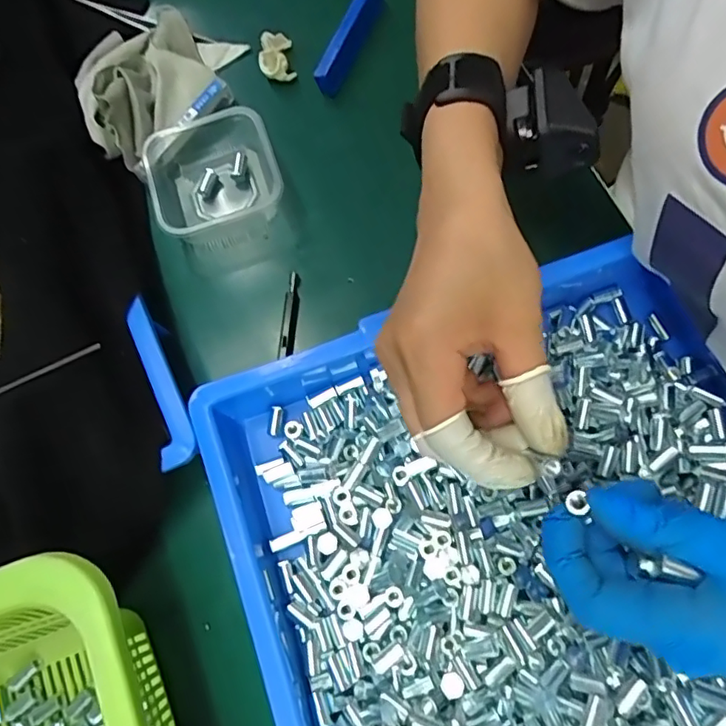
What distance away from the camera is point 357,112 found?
416 mm

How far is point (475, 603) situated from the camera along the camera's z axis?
0.29 metres

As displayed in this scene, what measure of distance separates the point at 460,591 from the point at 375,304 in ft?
0.59

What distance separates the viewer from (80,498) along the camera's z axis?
296 mm

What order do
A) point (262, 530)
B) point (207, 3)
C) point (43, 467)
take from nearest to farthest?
point (43, 467) → point (262, 530) → point (207, 3)

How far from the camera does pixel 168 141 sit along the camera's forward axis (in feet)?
1.24

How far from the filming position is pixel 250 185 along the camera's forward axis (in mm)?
394

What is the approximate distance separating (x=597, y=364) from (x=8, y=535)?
0.32 metres

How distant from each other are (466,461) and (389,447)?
10.5cm

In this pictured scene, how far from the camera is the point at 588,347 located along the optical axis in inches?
12.57

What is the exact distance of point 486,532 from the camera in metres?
0.31

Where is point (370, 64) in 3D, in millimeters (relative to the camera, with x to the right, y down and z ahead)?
(6, -225, 425)

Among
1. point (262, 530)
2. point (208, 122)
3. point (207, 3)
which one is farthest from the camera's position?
point (207, 3)

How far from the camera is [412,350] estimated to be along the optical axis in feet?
0.71

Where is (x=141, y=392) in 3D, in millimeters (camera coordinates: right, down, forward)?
(-123, 16, 314)

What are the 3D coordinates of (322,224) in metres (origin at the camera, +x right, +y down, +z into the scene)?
(-0.027, -0.094, 0.380)

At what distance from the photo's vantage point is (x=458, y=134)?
0.27 metres

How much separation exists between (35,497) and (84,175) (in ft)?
0.67

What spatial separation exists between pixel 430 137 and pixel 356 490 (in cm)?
18.8

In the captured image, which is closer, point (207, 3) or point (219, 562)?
point (219, 562)

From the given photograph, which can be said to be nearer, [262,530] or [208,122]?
[262,530]

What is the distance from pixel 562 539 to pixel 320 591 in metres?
0.14

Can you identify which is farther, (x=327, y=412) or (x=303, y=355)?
(x=327, y=412)
